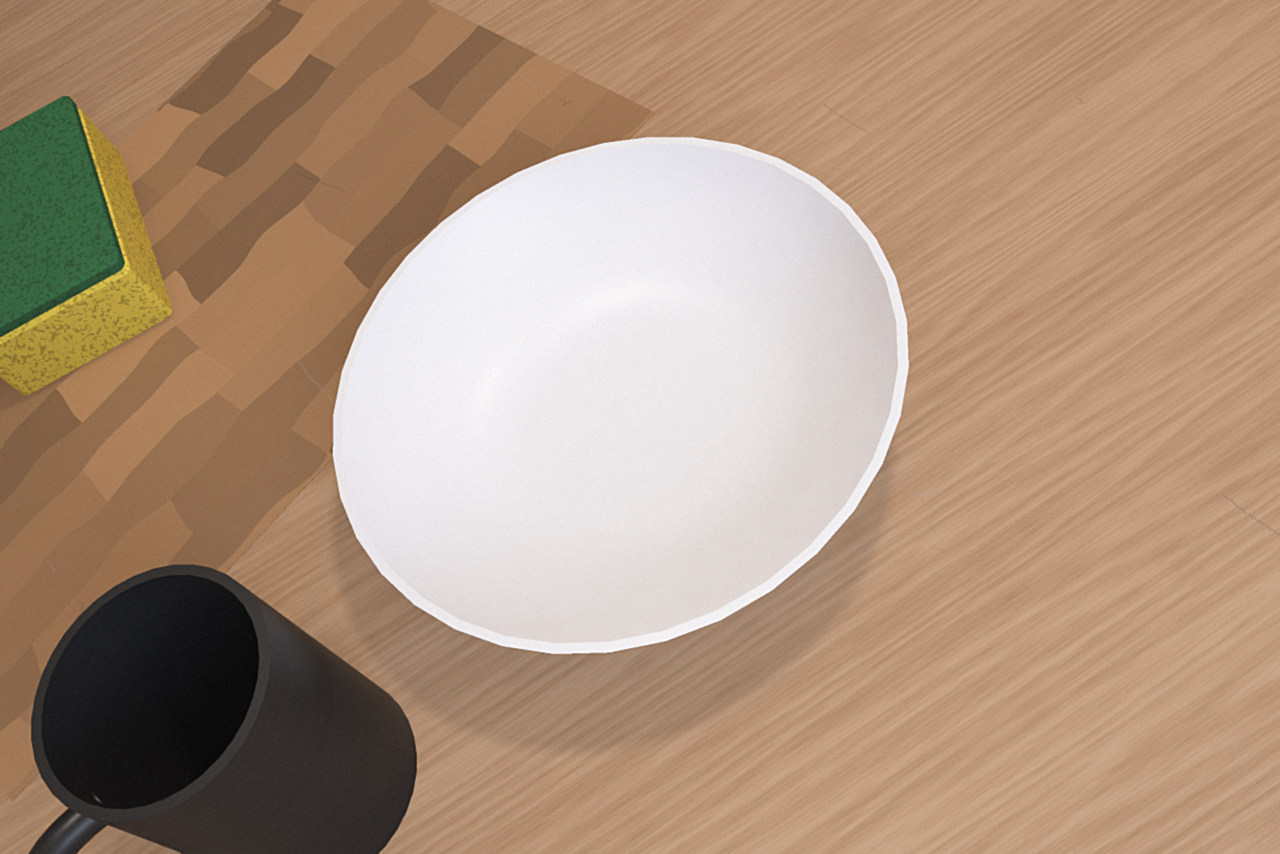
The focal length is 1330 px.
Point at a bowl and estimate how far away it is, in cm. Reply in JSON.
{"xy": [620, 395], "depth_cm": 45.0}
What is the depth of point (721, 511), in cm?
41.8
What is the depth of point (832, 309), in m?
0.427
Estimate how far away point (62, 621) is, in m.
0.470
